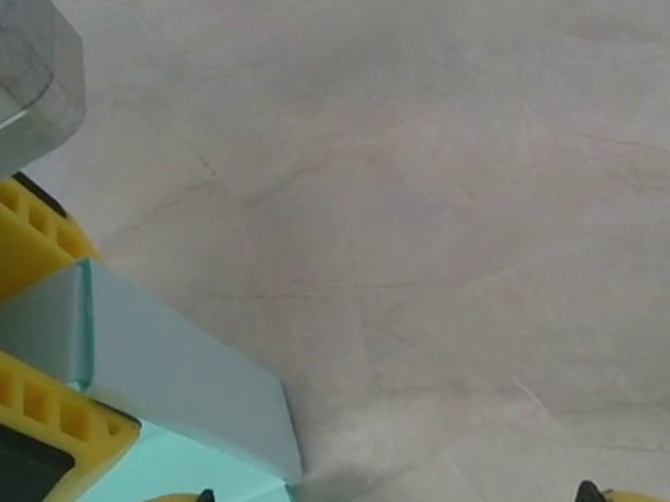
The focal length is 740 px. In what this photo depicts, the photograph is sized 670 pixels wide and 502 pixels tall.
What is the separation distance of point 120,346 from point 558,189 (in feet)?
0.525

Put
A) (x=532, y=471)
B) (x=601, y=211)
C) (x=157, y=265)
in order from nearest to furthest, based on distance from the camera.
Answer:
1. (x=532, y=471)
2. (x=601, y=211)
3. (x=157, y=265)

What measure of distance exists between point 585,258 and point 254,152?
167mm

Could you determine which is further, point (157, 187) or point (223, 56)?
point (223, 56)

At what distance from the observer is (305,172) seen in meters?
0.327

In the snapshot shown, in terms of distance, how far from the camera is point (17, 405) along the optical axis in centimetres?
16.3

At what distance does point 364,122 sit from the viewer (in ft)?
1.063

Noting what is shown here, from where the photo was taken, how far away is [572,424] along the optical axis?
0.734 ft

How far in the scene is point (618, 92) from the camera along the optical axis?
10.62 inches

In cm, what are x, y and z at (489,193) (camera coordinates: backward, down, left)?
(-27.7, -2.2, -5.9)

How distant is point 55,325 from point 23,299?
0.068 ft

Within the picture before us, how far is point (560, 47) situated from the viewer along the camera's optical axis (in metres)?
0.292

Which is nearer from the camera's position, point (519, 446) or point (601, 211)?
point (519, 446)

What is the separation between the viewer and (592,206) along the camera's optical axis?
25.4 centimetres

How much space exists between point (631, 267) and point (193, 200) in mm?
204

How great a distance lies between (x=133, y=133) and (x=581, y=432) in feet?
0.924

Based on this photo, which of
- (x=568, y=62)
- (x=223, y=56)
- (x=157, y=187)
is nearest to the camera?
(x=568, y=62)

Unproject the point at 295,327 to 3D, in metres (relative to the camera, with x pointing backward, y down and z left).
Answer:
(-0.291, 0.030, 0.015)

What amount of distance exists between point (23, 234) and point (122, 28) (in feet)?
0.924

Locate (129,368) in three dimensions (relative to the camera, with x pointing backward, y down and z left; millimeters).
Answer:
(-199, 31, 54)

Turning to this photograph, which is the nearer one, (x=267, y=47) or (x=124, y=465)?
(x=124, y=465)

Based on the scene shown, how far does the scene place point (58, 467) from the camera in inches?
6.48

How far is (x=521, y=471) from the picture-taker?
225mm
